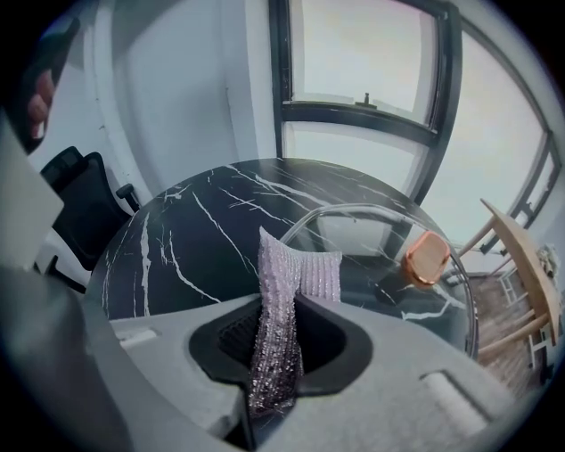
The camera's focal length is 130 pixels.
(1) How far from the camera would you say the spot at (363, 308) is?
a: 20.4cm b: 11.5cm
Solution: b: 11.5cm
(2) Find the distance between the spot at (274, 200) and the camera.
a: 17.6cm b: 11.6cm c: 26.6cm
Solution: c: 26.6cm
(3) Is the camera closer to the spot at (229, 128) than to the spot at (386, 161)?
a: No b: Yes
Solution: b: Yes
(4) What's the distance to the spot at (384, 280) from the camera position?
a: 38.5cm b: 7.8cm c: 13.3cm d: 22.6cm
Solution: c: 13.3cm
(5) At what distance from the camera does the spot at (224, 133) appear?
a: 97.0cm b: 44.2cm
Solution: b: 44.2cm
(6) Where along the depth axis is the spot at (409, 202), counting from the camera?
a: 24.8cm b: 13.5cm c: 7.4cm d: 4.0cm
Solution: a: 24.8cm
